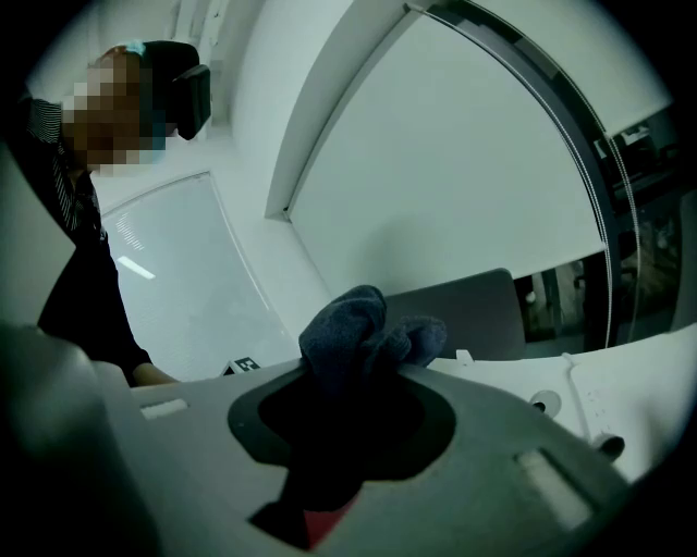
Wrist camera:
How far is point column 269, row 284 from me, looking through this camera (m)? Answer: 1.008
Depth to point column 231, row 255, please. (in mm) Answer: 945
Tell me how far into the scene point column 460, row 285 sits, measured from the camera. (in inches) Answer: 12.0
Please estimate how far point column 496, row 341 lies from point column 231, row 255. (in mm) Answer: 1310
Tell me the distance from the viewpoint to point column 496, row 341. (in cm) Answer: 28.3
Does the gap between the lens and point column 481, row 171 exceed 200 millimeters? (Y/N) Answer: Y
